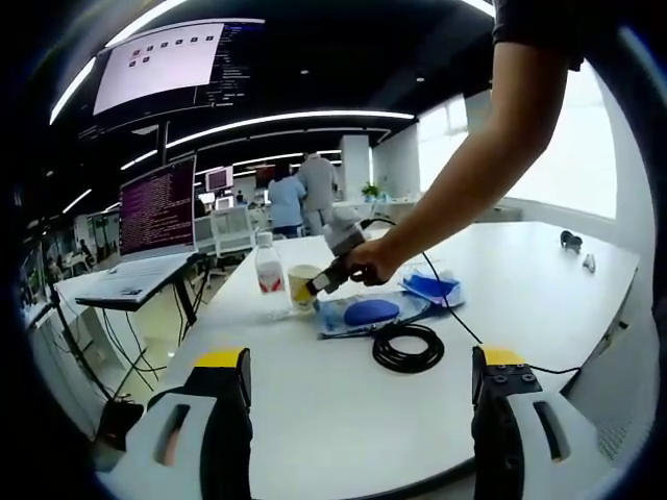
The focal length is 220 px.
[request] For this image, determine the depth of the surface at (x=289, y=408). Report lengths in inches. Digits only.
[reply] 8.8
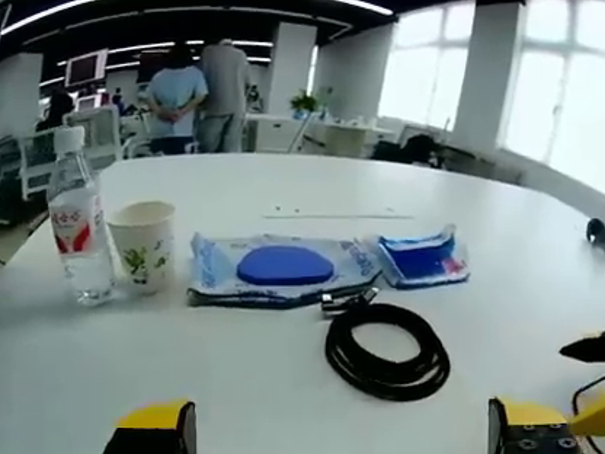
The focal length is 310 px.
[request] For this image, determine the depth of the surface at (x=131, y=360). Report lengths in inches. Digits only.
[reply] 8.3
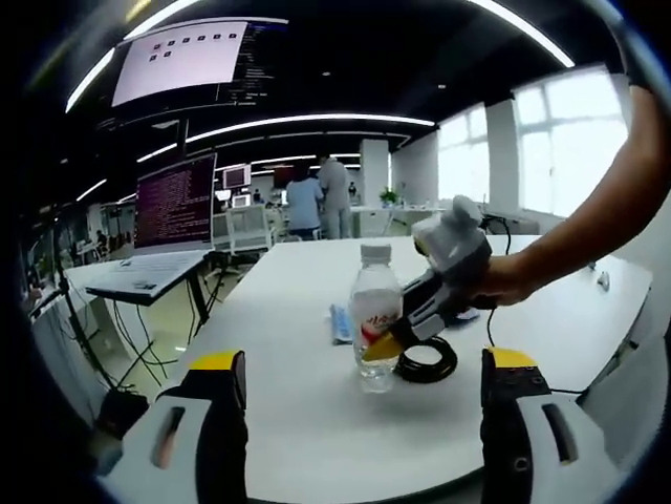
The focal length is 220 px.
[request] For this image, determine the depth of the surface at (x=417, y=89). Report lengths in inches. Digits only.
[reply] 110.1
